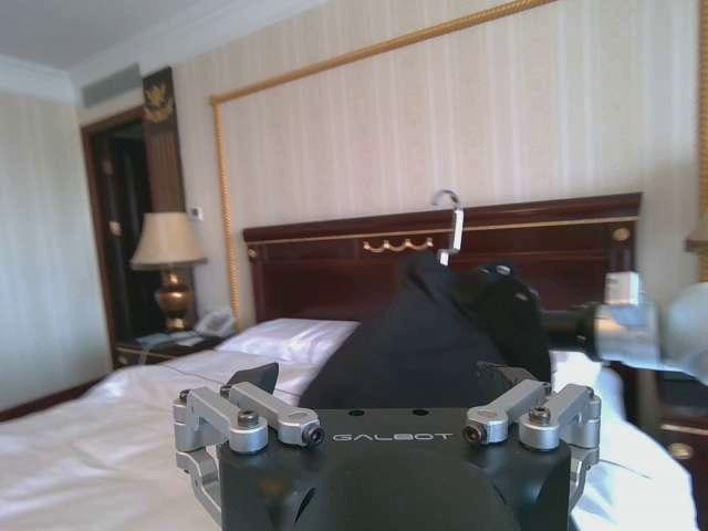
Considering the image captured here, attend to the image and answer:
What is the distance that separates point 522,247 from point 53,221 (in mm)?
3385

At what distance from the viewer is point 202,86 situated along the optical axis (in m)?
2.692

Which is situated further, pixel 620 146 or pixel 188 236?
pixel 188 236

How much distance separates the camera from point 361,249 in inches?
85.74

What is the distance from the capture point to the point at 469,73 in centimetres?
186.1

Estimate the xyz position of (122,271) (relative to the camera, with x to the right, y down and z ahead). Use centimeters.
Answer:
(-194.8, 0.1, 360.5)

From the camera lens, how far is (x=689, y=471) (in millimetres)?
1151

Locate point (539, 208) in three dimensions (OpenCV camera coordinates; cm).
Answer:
(72.3, -24.9, 171.8)

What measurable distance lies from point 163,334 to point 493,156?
210.6 cm

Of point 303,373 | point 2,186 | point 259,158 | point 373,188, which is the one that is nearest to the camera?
point 303,373

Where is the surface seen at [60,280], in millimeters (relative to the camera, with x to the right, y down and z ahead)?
(-2294, 70, 3347)

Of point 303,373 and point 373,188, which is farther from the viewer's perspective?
point 373,188

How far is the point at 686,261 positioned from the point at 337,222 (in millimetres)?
1454

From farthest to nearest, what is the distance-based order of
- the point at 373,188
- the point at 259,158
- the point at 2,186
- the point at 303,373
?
the point at 2,186
the point at 259,158
the point at 373,188
the point at 303,373

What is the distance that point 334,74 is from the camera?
2202mm

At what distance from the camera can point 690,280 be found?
5.053 feet

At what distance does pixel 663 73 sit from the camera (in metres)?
1.522

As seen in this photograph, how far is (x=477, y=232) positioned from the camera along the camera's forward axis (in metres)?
1.867

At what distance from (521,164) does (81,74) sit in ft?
11.095

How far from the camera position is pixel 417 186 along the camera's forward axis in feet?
6.697

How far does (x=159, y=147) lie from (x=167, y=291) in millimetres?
1023

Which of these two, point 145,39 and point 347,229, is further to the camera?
point 145,39

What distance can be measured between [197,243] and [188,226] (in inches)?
4.72
